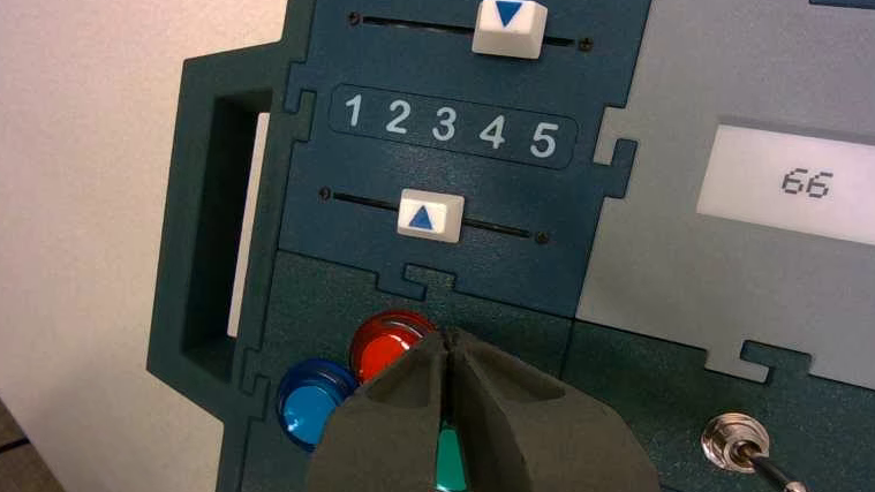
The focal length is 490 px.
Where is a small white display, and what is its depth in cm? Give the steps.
Pixel: (811, 184)
Edges: (800, 231), (815, 138)
Apparent size = √((815 - 800)² + (231 - 138)²) = 94 px
Physical size ≈ 2.5 cm
Distance from the camera = focal length · physical size / apparent size = 490 · 2.5 / 94 = 13.0 cm
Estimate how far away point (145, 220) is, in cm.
28.3
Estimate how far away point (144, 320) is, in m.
0.29
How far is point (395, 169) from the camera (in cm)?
15.5
